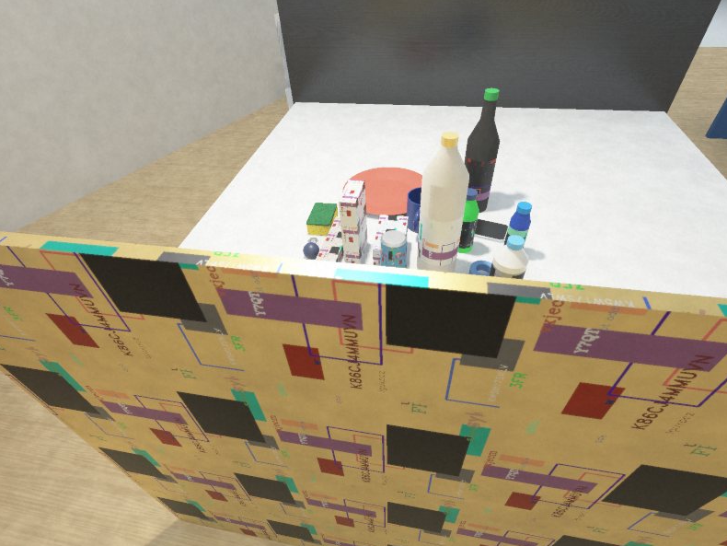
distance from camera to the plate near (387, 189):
115.2 centimeters
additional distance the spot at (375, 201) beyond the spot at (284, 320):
71.7 centimeters
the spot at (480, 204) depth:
103.5 centimeters
